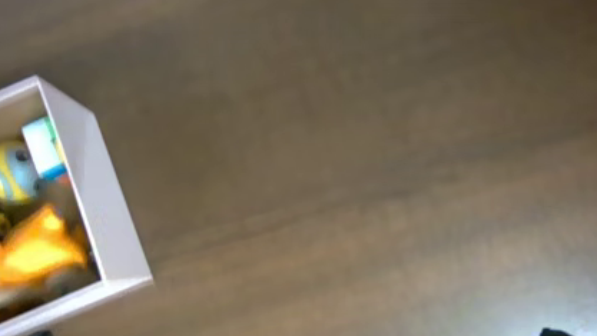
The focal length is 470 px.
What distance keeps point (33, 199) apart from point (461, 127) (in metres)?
0.44

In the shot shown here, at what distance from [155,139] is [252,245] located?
15.1 centimetres

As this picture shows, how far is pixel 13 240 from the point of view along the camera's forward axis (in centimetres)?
40.0

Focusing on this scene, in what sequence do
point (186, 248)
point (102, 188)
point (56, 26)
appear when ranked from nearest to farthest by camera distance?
point (102, 188), point (186, 248), point (56, 26)

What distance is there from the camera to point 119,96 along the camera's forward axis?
49.5cm

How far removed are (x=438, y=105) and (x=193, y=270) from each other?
0.29m

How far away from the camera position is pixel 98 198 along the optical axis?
0.40 meters

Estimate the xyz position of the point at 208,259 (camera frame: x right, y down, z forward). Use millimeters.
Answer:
(-89, 90, 453)

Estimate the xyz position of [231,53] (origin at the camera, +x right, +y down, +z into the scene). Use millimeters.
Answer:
(-72, -121, 497)

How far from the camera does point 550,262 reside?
43.3 cm

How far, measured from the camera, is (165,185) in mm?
471

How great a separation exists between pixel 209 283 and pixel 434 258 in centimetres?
21.7

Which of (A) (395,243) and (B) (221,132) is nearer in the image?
(A) (395,243)

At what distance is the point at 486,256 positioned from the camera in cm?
43.8

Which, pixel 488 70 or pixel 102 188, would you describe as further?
pixel 488 70

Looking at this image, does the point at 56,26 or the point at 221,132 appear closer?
the point at 221,132

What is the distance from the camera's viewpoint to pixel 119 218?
0.44 m

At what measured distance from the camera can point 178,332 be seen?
0.44 m

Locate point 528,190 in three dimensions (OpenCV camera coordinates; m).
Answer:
(0.220, 0.022, 0.448)

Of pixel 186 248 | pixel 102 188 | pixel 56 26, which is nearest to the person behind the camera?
pixel 102 188

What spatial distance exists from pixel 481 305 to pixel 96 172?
0.38 m

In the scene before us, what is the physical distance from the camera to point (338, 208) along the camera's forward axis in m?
0.46

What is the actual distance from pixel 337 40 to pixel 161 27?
19.2 cm
